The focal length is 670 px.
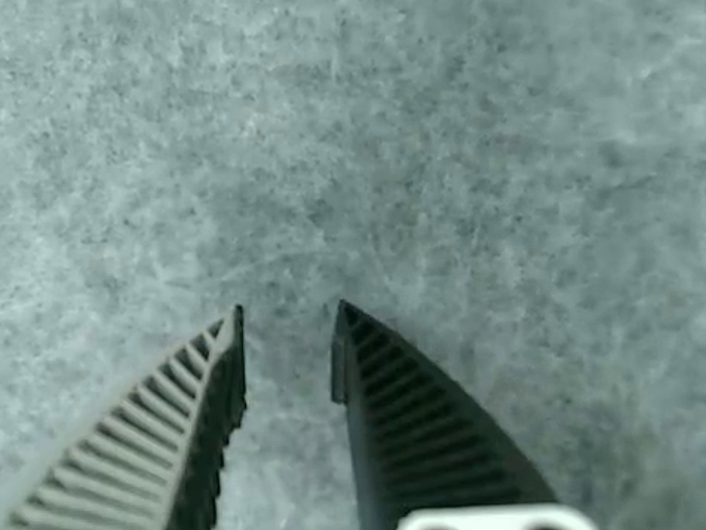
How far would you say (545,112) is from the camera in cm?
12.7

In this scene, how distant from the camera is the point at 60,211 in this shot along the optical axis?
0.404 feet

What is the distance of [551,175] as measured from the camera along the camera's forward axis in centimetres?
12.9

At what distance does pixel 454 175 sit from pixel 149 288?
6.2 cm

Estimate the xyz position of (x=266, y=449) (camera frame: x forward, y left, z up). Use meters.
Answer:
(0.131, 0.017, -0.036)

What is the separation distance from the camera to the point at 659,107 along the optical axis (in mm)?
129

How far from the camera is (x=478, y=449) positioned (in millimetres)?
91

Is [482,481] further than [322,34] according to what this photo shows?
No

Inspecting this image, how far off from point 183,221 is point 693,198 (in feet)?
0.32

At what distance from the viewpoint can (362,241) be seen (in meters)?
0.13

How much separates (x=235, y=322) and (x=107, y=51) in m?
0.06

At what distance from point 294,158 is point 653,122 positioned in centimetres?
6.8

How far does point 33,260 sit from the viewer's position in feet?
0.41

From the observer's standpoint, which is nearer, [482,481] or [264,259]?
[482,481]

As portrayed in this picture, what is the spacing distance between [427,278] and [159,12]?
7.0cm

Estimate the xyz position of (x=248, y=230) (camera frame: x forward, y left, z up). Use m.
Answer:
(0.126, 0.020, 0.006)

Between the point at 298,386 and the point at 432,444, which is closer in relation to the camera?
the point at 432,444

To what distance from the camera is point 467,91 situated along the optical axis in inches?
4.96

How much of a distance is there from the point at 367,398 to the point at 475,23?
0.07 m

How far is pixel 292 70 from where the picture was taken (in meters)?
0.12

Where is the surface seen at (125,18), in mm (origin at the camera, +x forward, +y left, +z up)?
(120, 42, 45)
